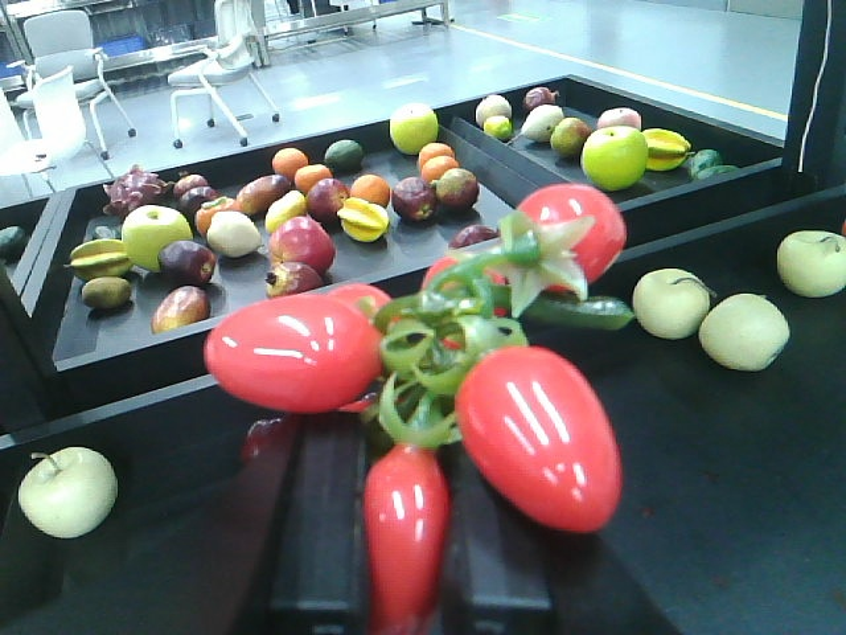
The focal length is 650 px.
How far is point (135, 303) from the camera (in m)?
1.043
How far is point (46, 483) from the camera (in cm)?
62.2
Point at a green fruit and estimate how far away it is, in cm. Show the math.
Position in the image: (345, 155)
Edge pixels: (325, 151), (361, 161)
Size in pixels = sqrt((361 - 325)**2 + (161 - 151)**2) = 37 px
Actual size ~ 8.0 cm
Distance from the camera = focal length * actual size / size in pixels = 650 * 8.0 / 37 = 140.5 cm
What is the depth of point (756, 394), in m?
0.682
